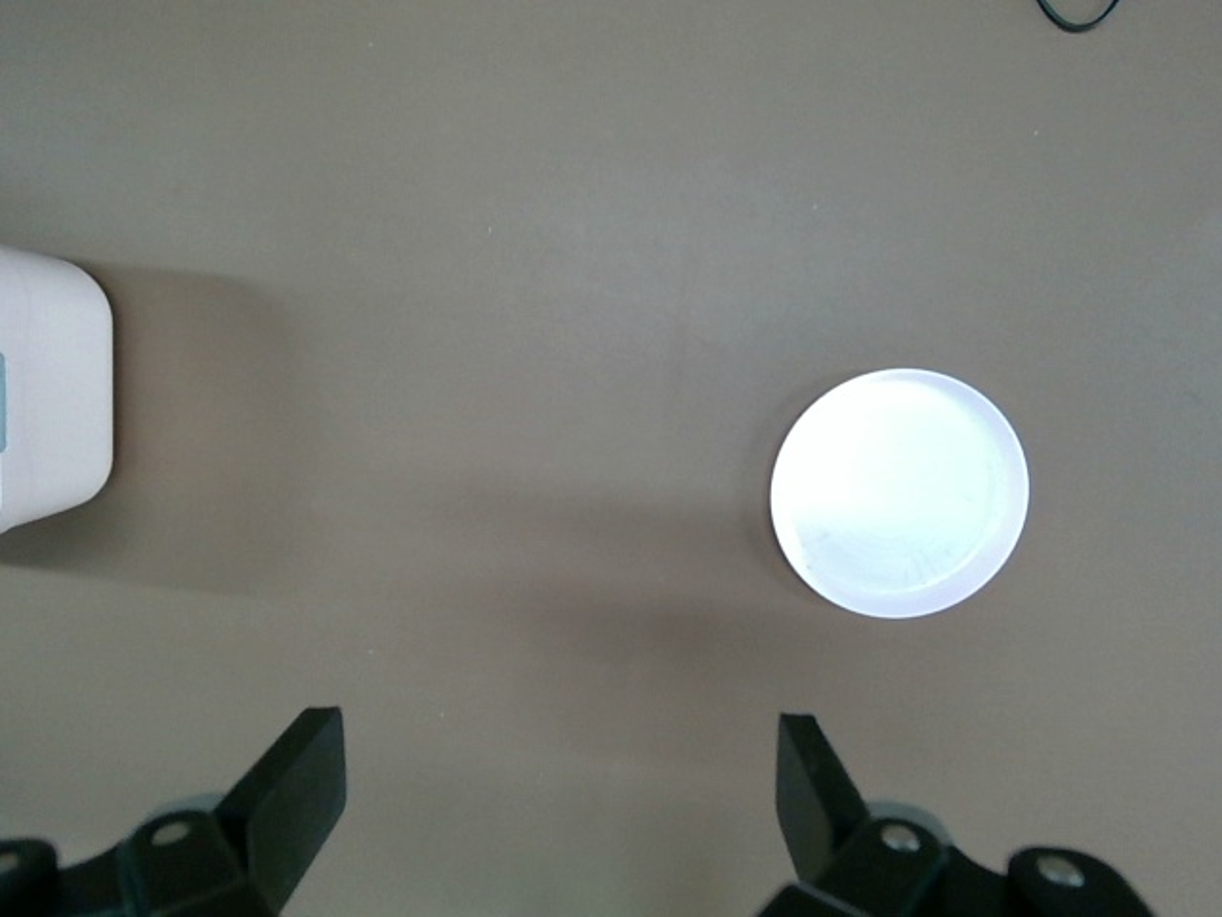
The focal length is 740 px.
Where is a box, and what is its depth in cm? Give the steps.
Location: (48, 411)
Edges: (57, 258), (57, 512)
Span in the image = 512 − 258 = 254 px
Real span ≈ 18.7 cm
Depth = focal length × real span / span in the image = 740 × 18.7 / 254 = 54.5 cm
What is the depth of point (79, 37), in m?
0.558
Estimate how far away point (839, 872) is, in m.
0.100
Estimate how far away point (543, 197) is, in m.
0.547
